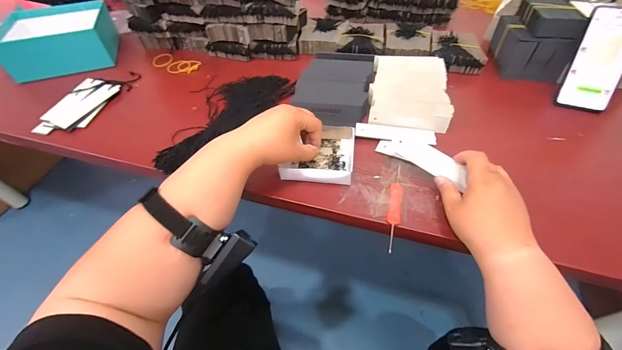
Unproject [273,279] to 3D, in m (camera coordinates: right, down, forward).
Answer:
(-0.136, 0.377, 1.017)

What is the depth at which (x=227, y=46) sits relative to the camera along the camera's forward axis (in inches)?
25.05

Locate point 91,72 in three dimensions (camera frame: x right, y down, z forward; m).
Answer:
(-0.490, -0.229, 0.629)

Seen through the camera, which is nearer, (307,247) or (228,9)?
(228,9)

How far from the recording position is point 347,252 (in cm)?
101.3

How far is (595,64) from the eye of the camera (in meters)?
0.474

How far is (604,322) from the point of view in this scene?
542mm

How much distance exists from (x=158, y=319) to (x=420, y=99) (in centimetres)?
47.8

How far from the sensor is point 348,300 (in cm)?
96.2

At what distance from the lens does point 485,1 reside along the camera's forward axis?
828 mm

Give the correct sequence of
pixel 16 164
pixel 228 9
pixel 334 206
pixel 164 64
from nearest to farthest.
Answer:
pixel 334 206, pixel 228 9, pixel 164 64, pixel 16 164

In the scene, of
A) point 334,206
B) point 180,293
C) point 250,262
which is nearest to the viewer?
point 180,293

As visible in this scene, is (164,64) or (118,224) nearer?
(118,224)

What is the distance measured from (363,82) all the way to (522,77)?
0.319m

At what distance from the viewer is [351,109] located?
19.05 inches

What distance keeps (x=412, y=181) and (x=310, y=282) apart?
2.383ft

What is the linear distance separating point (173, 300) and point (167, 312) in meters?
0.017

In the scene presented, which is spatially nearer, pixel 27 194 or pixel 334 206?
pixel 334 206

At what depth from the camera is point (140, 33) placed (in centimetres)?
67.6

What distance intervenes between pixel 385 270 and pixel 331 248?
0.656ft

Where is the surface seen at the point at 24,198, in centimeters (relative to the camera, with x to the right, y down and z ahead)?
(-126.3, 10.5, 124.1)

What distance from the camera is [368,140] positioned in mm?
459

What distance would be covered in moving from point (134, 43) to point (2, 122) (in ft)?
1.524
